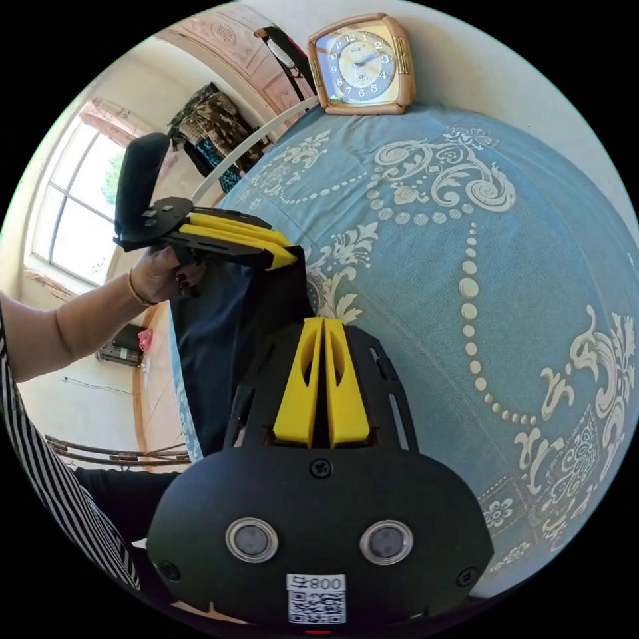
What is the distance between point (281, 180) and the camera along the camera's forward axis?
0.27 metres

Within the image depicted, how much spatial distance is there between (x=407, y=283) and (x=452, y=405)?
3.56 inches

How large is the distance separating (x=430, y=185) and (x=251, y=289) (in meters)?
0.21

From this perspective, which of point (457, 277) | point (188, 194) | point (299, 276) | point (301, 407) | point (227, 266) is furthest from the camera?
point (188, 194)

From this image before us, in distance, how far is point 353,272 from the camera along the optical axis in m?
0.15

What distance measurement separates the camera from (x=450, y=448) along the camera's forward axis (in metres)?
0.08

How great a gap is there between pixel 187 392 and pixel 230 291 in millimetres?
154

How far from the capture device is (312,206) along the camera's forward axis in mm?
203

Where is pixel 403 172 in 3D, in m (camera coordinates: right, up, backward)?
(0.092, 0.170, -0.155)

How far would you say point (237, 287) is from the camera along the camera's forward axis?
0.21 m

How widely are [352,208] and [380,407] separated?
0.19m

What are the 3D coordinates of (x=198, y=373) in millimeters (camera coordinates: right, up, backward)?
(-163, -64, -211)

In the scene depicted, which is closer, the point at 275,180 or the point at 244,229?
the point at 244,229

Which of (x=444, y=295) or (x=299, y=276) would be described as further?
(x=299, y=276)

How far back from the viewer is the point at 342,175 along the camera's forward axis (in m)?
0.20

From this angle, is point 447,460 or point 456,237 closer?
point 447,460

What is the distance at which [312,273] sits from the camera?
17.4 centimetres

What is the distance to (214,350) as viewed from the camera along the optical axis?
0.20 m

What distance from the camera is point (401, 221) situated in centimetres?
14.2

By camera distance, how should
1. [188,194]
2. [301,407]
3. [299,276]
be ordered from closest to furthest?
[301,407]
[299,276]
[188,194]

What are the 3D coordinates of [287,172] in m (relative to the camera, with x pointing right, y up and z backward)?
(-0.062, 0.282, -0.275)

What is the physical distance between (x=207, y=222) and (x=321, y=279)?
0.393 ft

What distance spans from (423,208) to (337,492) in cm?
20.0
